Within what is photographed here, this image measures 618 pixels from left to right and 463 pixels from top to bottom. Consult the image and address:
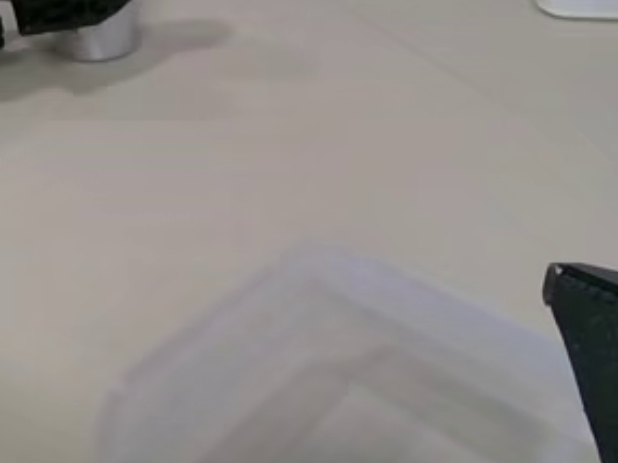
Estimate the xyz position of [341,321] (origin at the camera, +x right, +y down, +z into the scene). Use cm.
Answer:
(1.1, 3.3, 31.2)

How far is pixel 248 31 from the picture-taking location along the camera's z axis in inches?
21.05

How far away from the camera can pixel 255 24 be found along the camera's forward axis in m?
0.545

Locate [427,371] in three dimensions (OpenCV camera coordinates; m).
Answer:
(0.039, 0.048, 0.297)

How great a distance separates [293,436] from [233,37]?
0.320m

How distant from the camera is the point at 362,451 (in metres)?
0.268

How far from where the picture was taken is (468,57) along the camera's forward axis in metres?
0.513

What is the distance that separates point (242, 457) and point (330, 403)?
1.46 inches

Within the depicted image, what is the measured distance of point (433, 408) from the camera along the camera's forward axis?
285mm

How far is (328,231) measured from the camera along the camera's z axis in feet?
1.163

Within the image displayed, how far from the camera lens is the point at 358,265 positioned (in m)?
0.336

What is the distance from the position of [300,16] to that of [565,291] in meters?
0.476

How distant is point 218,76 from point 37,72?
0.106 m

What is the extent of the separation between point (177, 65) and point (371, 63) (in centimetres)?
11.3

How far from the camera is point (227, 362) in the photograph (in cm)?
29.3

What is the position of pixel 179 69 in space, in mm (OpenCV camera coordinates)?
(-76, -94, 487)

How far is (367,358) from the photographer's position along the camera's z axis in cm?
30.0
